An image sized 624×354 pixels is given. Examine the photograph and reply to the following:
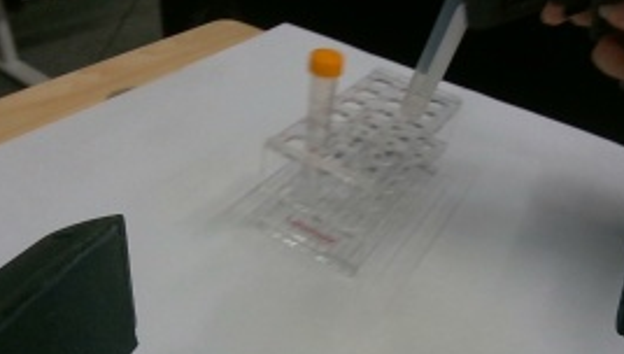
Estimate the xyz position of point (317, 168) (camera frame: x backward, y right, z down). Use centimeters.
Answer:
(-30.8, 0.4, -0.4)

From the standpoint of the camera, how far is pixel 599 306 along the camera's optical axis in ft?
1.095

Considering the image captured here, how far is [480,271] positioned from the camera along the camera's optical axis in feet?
1.145

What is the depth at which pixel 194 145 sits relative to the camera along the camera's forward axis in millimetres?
433

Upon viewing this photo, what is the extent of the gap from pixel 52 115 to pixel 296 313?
1.061 feet

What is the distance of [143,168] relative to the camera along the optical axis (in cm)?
39.9

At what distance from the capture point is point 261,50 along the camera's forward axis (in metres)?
0.604

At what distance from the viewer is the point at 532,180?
0.449m

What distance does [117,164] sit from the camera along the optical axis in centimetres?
40.1

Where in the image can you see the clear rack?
(359, 157)

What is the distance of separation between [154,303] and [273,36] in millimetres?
427

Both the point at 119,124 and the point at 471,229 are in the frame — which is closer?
the point at 471,229

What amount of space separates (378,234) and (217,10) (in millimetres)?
1357

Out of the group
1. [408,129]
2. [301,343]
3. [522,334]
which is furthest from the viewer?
[408,129]

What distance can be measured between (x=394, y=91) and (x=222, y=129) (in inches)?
6.17

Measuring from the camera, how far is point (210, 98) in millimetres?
498

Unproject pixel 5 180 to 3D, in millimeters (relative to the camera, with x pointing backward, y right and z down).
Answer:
(-370, -220, 3)

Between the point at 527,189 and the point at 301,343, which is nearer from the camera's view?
the point at 301,343
